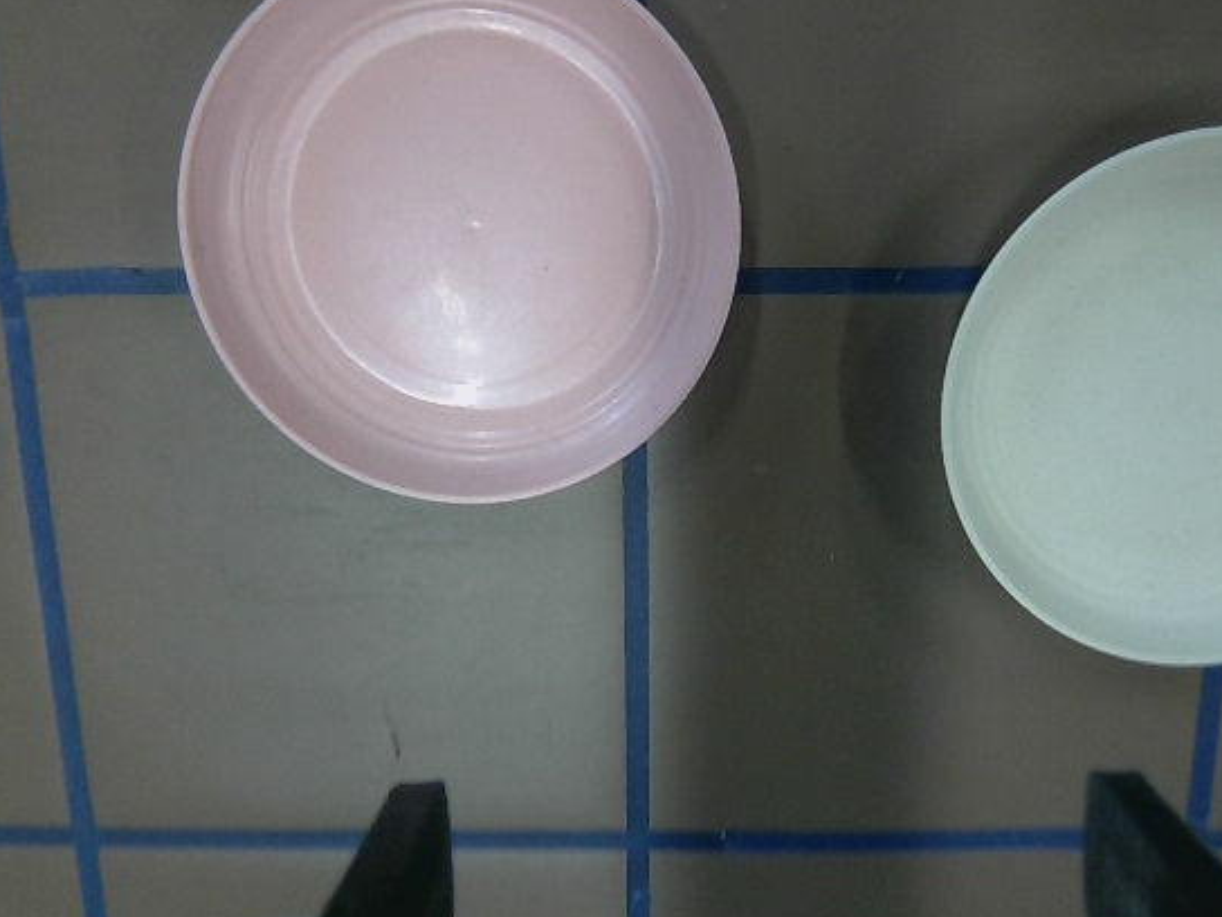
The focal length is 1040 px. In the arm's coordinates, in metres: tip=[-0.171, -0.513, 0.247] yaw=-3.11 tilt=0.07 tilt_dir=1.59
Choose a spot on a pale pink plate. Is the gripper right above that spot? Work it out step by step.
Pale pink plate: at (461, 192)
Where the gripper would land: (715, 448)
Error right in the picture ≈ -0.095 m
Error up in the picture ≈ 0.101 m
Picture right, in the arm's axes = (cos(yaw), sin(yaw)) = (cos(-3.11), sin(-3.11)) = (-1.000, -0.032)
Picture up, in the arm's axes = (-sin(yaw), cos(yaw)) = (0.032, -1.000)
Move = error right × picture right + error up × picture up = -0.095 × (-1.000, -0.032) + 0.101 × (0.032, -1.000) = (0.098, -0.098) m
Target = tip + move = (-0.171, -0.513) + (0.098, -0.098) = (-0.073, -0.611) m
Distance to move = √(0.098² + (-0.098)²) = 0.139 m
Lined up (within 0.02 m)? 0.139 ≥ 0.02, so no
